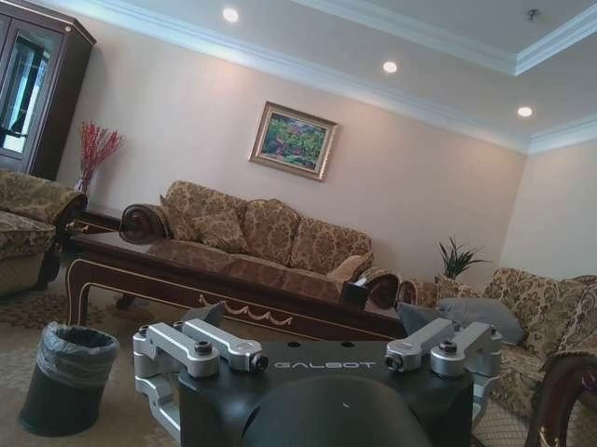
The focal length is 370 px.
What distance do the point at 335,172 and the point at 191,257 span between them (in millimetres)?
2289

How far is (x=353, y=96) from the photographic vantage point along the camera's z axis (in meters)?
3.890

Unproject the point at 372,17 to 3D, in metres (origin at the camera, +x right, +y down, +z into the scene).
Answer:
(0.621, -1.656, 2.867)

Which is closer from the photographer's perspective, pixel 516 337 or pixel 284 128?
pixel 516 337

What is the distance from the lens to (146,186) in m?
3.699

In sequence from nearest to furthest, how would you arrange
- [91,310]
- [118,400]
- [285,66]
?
[118,400], [91,310], [285,66]

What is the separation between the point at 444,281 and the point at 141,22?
374.6 cm

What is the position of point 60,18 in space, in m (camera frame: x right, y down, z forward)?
(-2.050, -1.827, 3.172)

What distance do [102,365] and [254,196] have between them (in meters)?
2.760

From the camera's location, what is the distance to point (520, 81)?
10.124 ft

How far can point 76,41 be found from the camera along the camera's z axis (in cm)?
332.5

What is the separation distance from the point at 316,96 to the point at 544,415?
3.315 m

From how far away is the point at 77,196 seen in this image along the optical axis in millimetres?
2299

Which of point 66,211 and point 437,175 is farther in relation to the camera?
point 437,175

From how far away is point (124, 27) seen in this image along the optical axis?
3648mm

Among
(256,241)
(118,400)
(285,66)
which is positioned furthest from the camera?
(285,66)

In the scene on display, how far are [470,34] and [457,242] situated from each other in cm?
208.7

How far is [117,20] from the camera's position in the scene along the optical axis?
3633 millimetres

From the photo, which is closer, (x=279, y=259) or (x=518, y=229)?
(x=279, y=259)

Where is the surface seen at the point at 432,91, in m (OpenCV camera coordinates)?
(1.403, -1.368, 3.690)

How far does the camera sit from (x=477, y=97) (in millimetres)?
3558

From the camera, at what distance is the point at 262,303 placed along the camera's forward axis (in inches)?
68.85

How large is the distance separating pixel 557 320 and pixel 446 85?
2.327 m
